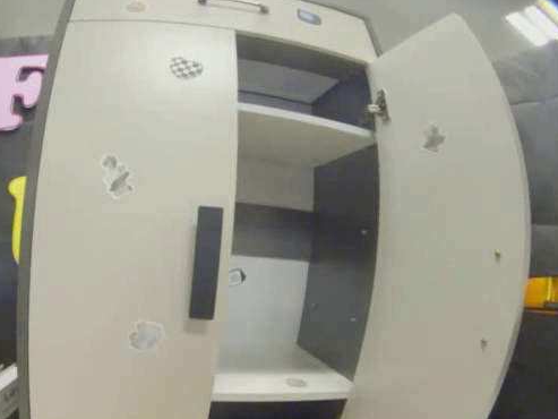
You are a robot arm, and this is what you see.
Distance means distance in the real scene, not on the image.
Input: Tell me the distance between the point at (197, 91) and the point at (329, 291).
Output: 0.495 metres
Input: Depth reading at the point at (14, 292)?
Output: 0.733 metres
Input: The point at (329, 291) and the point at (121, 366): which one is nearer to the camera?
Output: the point at (121, 366)
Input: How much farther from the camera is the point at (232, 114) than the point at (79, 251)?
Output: 0.099 metres
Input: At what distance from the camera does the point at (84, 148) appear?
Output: 0.421 metres
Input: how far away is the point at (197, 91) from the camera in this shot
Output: 0.487 metres
